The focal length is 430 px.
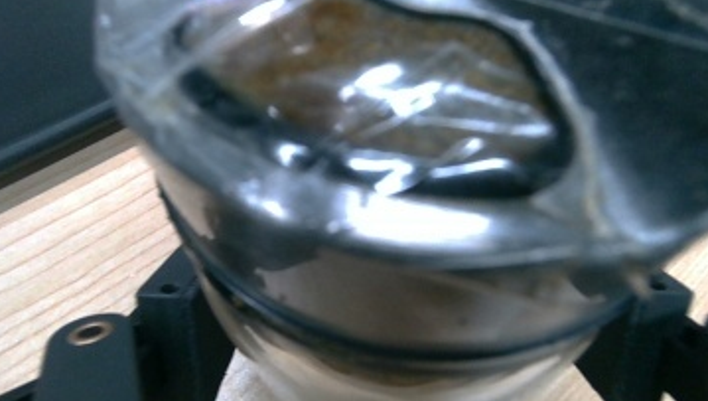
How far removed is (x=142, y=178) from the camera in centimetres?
18.0

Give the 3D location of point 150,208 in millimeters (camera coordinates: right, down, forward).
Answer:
(-82, 3, 172)

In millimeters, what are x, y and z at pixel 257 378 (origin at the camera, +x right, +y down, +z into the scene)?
(-29, 53, 124)

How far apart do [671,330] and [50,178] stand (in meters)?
0.214

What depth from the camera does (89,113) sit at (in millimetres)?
192

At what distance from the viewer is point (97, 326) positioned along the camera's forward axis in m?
0.065

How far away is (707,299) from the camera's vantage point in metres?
0.152

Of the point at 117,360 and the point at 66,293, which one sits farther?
the point at 66,293

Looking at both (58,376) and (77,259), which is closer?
(58,376)

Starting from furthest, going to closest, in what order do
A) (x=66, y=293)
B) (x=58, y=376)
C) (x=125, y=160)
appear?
(x=125, y=160)
(x=66, y=293)
(x=58, y=376)

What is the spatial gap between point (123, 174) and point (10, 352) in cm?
7.7

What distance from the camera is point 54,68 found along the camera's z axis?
7.96 inches

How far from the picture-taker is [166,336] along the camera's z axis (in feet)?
0.234

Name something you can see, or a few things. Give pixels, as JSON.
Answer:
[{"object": "small clear jar", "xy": [381, 273]}]

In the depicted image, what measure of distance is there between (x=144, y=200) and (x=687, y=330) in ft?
0.577

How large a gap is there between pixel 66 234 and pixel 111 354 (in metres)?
0.131

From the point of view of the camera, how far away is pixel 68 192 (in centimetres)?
17.5

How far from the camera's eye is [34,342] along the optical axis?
0.140 meters
